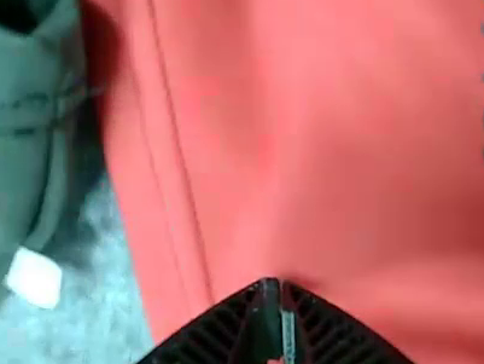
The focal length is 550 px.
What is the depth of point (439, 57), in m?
0.107
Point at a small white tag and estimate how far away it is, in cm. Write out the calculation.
Position in the image: (33, 277)
Opposite edges: (10, 268), (59, 288)
Apparent size = √((59 - 10)² + (288 - 268)²) = 53 px
Physical size ≈ 1.3 cm
Depth = focal length × physical size / apparent size = 550 × 1.3 / 53 = 13.5 cm
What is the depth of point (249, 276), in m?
0.127
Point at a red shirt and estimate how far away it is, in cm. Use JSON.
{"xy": [389, 103], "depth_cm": 11.0}
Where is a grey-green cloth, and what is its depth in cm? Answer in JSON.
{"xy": [3, 103], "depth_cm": 8.9}
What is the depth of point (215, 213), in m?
0.121
